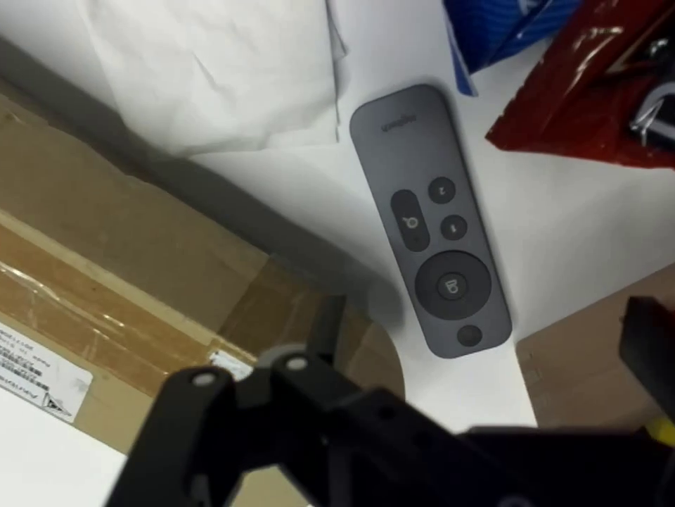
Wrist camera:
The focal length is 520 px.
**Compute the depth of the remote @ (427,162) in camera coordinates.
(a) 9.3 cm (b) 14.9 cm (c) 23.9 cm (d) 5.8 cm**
(c)

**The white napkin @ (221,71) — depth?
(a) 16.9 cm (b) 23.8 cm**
(b)

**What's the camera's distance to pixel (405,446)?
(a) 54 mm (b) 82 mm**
(b)

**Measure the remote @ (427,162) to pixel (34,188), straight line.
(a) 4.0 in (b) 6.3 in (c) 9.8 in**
(b)

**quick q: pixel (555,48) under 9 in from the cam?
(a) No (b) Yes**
(b)

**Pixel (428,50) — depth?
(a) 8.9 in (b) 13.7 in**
(a)

